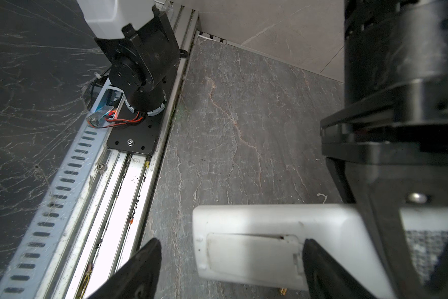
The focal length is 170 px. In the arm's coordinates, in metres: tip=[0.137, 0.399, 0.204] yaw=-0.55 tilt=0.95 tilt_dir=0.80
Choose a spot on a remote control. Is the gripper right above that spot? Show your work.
Remote control: pixel (263, 220)
Going straight down, the gripper lands at: (222, 245)
Offset right in the image ≈ 0.022 m
Offset up in the image ≈ 0.014 m
Image right, in the arm's axes = (cos(yaw), sin(yaw)) = (cos(-0.55), sin(-0.55)) = (0.853, -0.523)
Image up, in the arm's axes = (-sin(yaw), cos(yaw)) = (0.523, 0.853)
Move = offset right * image right + offset up * image up = 0.022 * (0.853, -0.523) + 0.014 * (0.523, 0.853) = (0.026, 0.000) m
Target = tip + move = (0.137, 0.399) + (0.026, 0.000) = (0.163, 0.399) m
Length of the move = sqrt(0.026^2 + 0.000^2) = 0.026 m
Lined up (within 0.02 m)? 0.026 >= 0.02, so no
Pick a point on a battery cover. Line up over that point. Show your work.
Battery cover: pixel (250, 255)
Going straight down, the gripper lands at: (222, 245)
Offset right in the image ≈ 0.017 m
Offset up in the image ≈ -0.006 m
Image right, in the arm's axes = (cos(yaw), sin(yaw)) = (cos(-0.55), sin(-0.55)) = (0.853, -0.523)
Image up, in the arm's axes = (-sin(yaw), cos(yaw)) = (0.523, 0.853)
Move = offset right * image right + offset up * image up = 0.017 * (0.853, -0.523) + (-0.006) * (0.523, 0.853) = (0.011, -0.014) m
Target = tip + move = (0.137, 0.399) + (0.011, -0.014) = (0.148, 0.385) m
Length of the move = sqrt(0.011^2 + (-0.014)^2) = 0.018 m
Lined up to begin with (within 0.02 m)? 0.018 < 0.02, so yes
